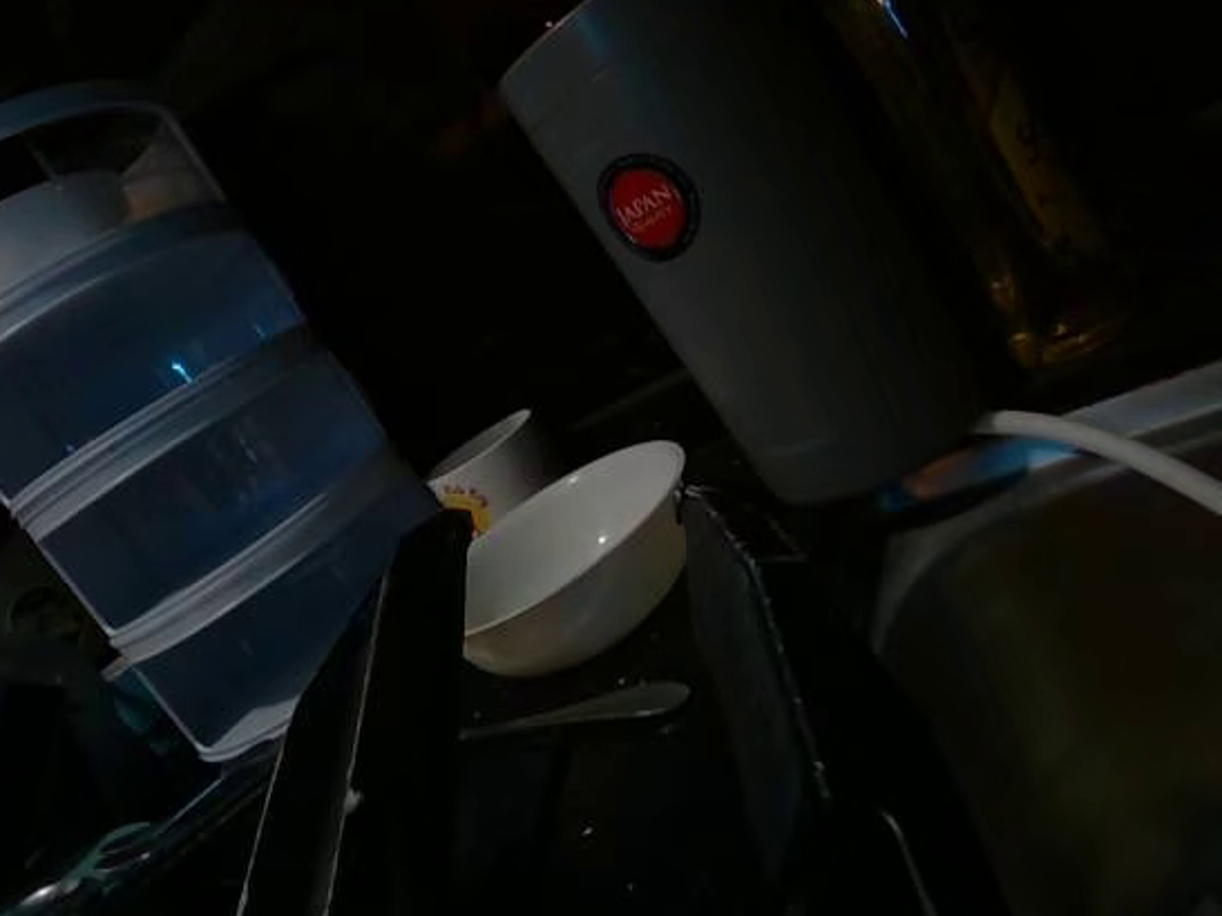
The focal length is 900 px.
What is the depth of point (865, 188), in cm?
38.4
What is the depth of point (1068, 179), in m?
0.394
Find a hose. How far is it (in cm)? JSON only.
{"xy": [1180, 476], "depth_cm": 34.4}
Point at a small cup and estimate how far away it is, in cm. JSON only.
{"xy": [503, 465], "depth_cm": 58.4}
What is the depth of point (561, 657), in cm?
39.8
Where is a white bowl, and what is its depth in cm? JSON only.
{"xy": [27, 231], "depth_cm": 55.2}
